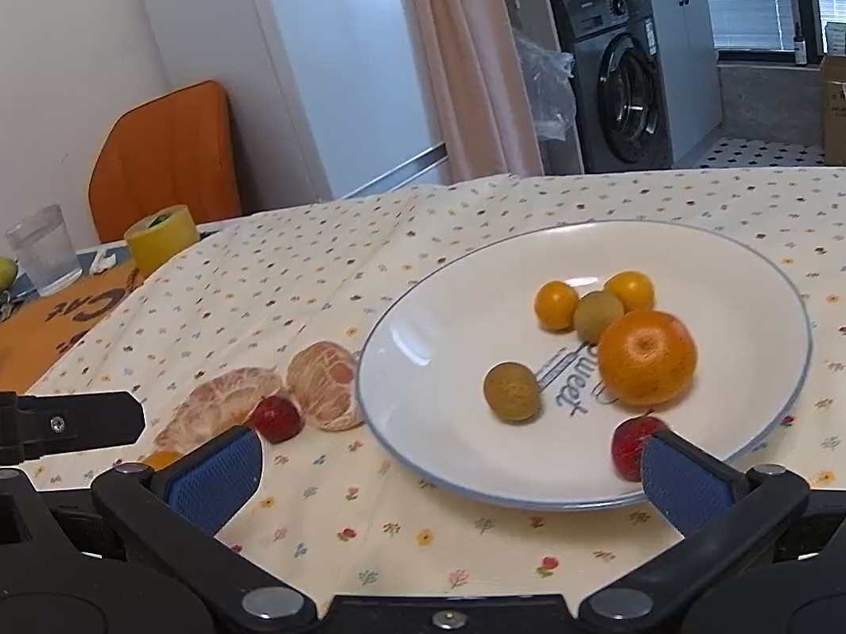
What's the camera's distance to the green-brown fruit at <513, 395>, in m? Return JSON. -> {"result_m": 0.259}
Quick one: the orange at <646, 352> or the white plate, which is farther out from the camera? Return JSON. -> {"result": "white plate"}
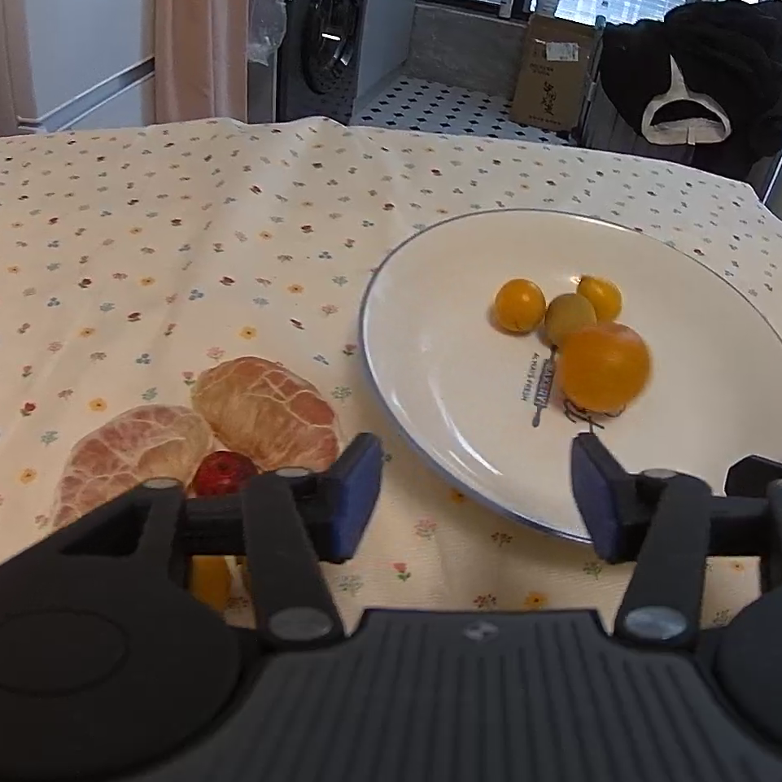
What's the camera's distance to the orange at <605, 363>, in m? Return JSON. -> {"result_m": 0.252}
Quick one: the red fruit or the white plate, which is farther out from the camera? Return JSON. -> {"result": "white plate"}
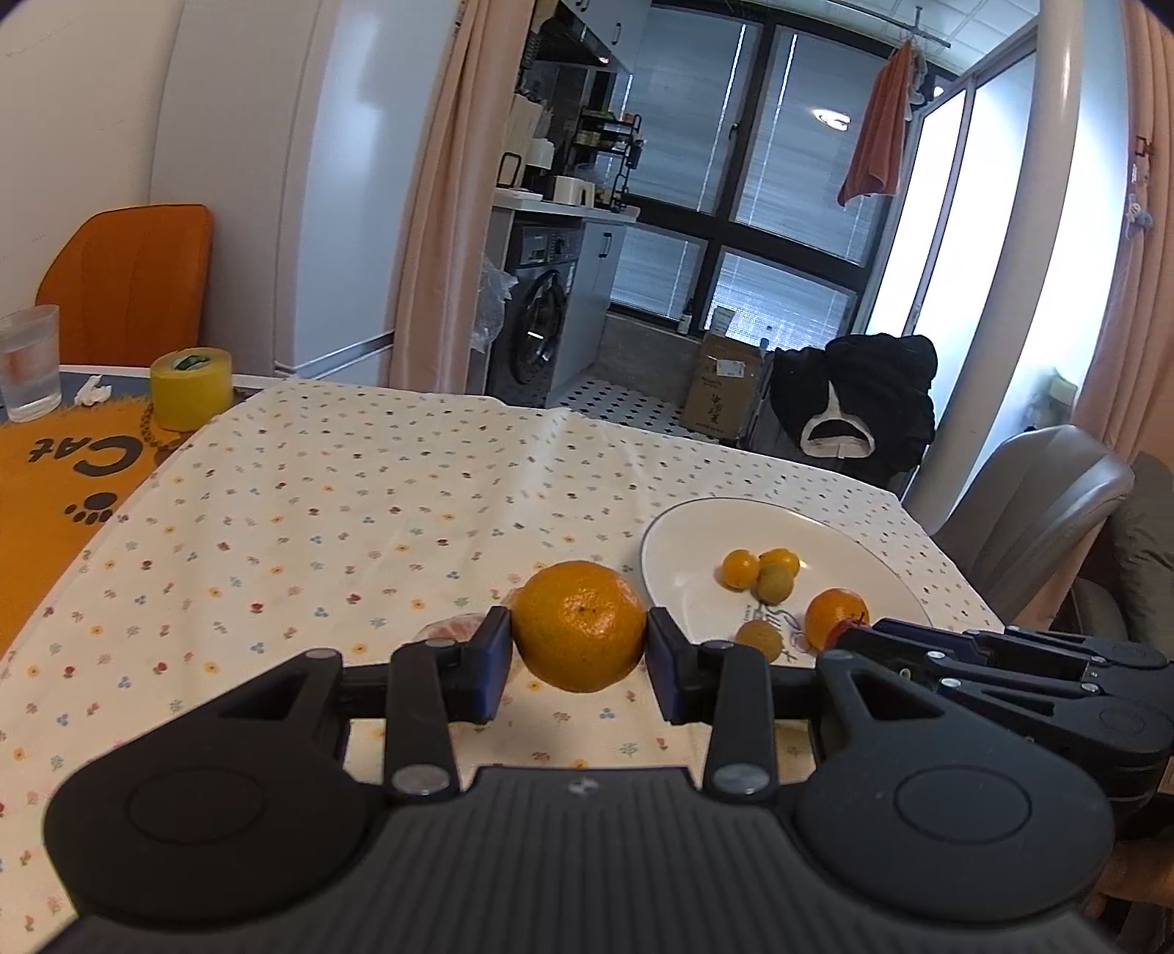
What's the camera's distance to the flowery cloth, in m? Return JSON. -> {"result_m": 0.334}
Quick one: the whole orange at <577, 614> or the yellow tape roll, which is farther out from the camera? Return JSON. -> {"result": "yellow tape roll"}
